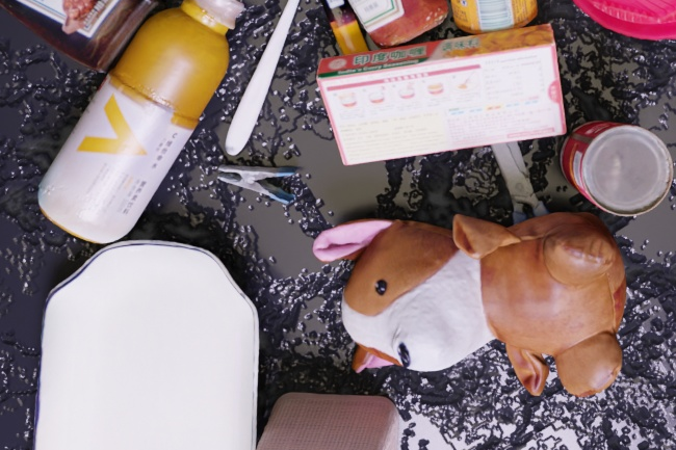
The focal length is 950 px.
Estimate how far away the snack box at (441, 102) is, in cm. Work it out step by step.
Opposite edges: (326, 113), (560, 79)
True size ~ 15.9 cm
Apparent size = sqrt((560 - 326)**2 + (113 - 79)**2) = 236 px
Depth = focal length * true size / apparent size = 950 * 15.9 / 236 = 64.0 cm
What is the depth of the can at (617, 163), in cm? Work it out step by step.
Opposite edges: (561, 167), (673, 167)
True size ~ 7.2 cm
Apparent size = 673 - 561 = 112 px
Depth = focal length * true size / apparent size = 950 * 7.2 / 112 = 61.1 cm
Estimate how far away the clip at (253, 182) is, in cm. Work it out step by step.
Opposite edges: (217, 171), (296, 173)
True size ~ 5.6 cm
Apparent size = sqrt((296 - 217)**2 + (173 - 171)**2) = 79 px
Depth = focal length * true size / apparent size = 950 * 5.6 / 79 = 67.3 cm
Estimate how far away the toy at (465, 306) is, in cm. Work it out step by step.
Opposite edges: (313, 253), (621, 255)
True size ~ 19.9 cm
Apparent size = sqrt((621 - 313)**2 + (255 - 253)**2) = 308 px
Depth = focal length * true size / apparent size = 950 * 19.9 / 308 = 61.4 cm
